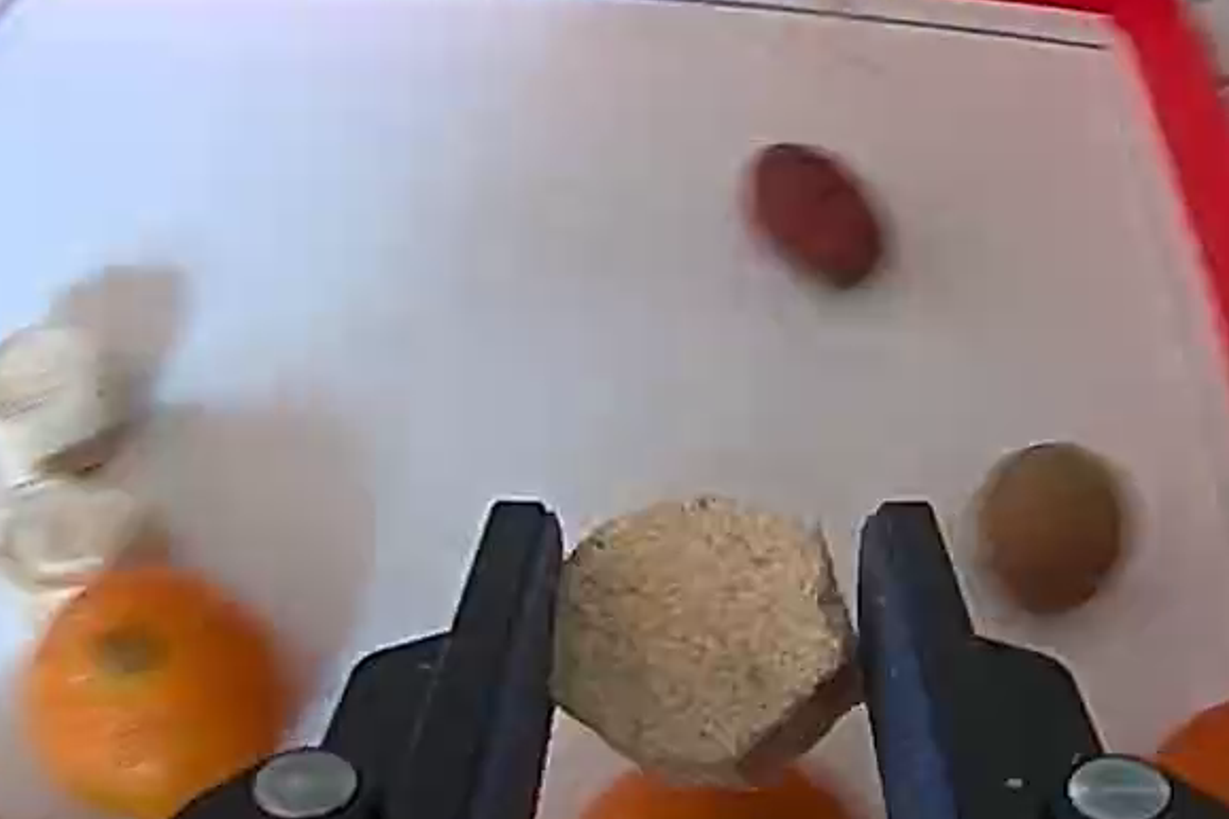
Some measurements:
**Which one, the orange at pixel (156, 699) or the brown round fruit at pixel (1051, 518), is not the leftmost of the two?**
the brown round fruit

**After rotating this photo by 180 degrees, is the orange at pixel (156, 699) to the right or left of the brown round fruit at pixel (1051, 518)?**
right

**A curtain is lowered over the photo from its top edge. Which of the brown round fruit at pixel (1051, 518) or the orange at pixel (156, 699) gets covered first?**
the brown round fruit

